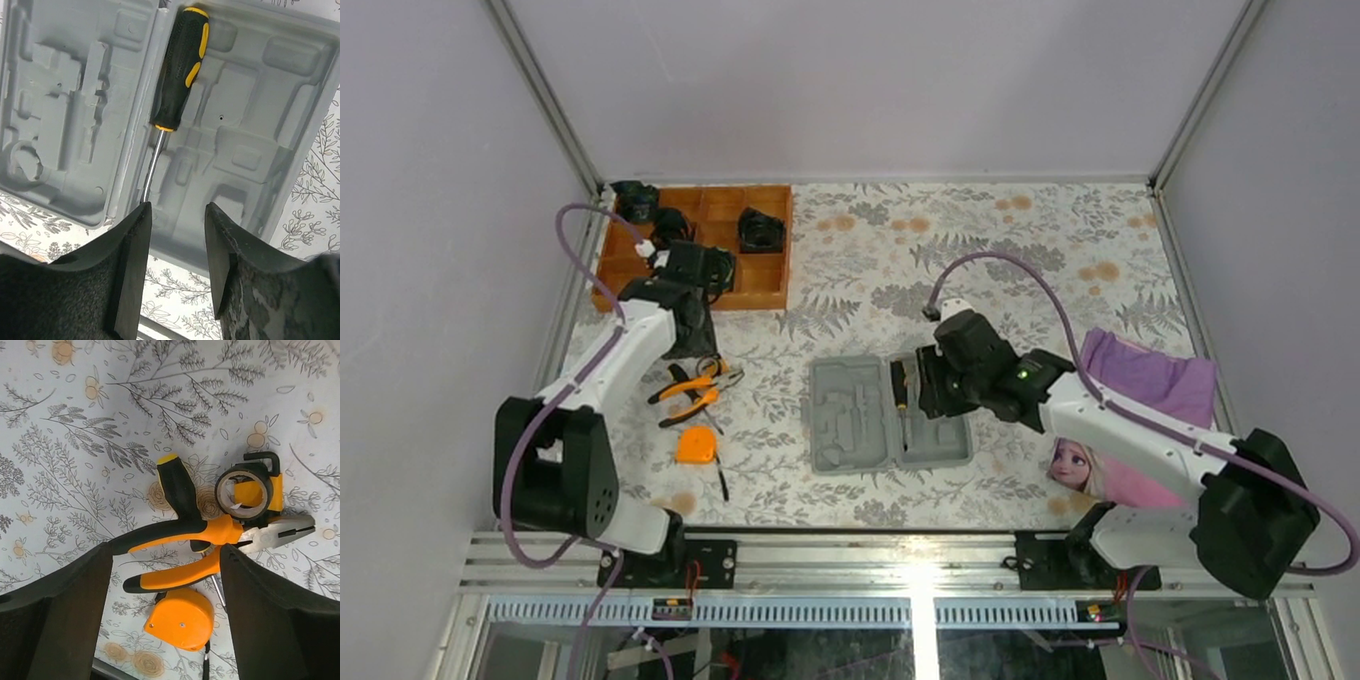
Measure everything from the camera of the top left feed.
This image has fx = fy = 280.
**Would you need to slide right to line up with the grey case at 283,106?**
Yes.

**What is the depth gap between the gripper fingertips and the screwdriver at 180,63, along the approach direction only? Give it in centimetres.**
9.7 centimetres.

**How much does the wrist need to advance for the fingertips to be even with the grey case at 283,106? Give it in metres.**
0.083 metres.

